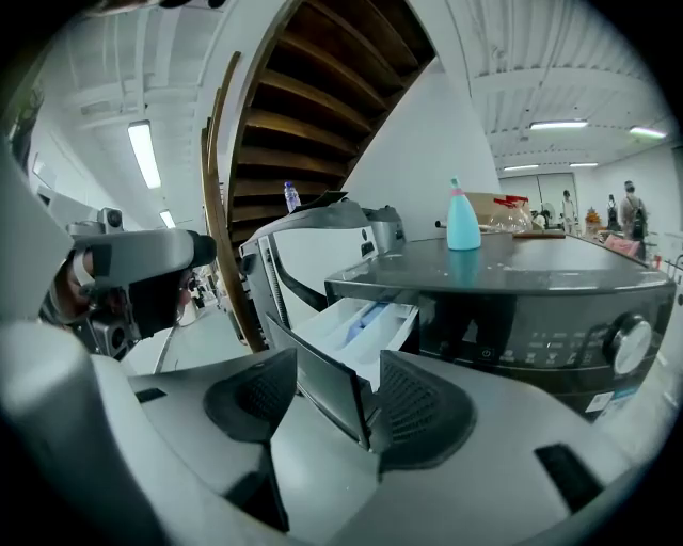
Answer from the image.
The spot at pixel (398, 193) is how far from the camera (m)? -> roughly 1.490 m
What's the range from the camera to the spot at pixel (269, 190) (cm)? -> roughly 132.6 cm
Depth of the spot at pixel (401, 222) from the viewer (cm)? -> roughly 140.9 cm
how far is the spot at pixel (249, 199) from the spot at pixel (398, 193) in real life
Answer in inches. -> roughly 57.1 in
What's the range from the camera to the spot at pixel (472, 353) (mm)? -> roughly 149 mm
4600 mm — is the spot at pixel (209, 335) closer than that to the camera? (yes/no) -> yes
